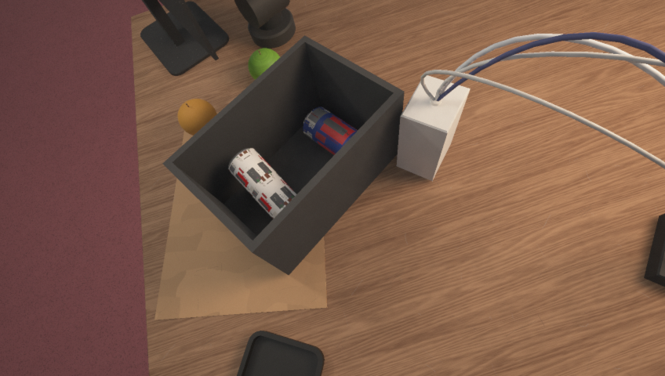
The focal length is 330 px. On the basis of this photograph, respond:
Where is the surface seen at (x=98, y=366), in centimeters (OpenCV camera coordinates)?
(-87.5, 66.7, 122.4)

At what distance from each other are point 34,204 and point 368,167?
1822 millimetres

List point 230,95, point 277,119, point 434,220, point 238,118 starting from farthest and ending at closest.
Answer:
1. point 230,95
2. point 277,119
3. point 434,220
4. point 238,118

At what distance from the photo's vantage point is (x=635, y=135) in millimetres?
566

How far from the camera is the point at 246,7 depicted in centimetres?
69.4

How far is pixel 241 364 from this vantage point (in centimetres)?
49.3

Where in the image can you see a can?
(261, 181)

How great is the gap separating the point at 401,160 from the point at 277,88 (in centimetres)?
24.6

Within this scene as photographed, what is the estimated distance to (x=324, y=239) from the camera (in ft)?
1.869

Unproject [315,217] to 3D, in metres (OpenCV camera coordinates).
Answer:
(-0.025, 0.044, 0.487)

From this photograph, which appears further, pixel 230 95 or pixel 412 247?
pixel 230 95

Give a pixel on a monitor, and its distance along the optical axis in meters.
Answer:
(182, 44), 0.814 meters

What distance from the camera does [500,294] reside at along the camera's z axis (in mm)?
496

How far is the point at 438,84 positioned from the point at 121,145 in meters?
1.692

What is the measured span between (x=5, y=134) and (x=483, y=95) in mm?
2395

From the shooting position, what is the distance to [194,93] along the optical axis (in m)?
0.754

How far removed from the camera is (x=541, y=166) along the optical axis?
568 mm

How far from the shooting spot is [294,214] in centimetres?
42.4

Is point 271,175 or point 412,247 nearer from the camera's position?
point 271,175
